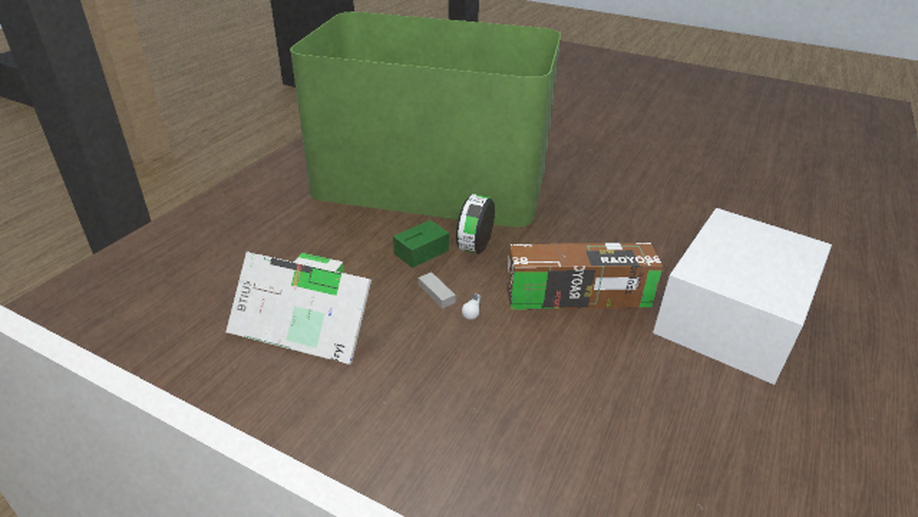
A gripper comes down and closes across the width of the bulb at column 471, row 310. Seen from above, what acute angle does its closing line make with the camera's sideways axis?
around 17 degrees
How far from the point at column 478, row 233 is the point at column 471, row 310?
around 13 cm
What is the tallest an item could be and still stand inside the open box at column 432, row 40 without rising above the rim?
around 24 cm
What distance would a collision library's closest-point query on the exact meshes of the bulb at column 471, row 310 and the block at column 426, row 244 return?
around 11 cm
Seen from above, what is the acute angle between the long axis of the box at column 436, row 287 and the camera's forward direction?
around 36 degrees
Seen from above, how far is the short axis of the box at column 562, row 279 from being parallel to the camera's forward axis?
around 3 degrees
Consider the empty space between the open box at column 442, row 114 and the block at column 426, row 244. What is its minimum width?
around 6 cm
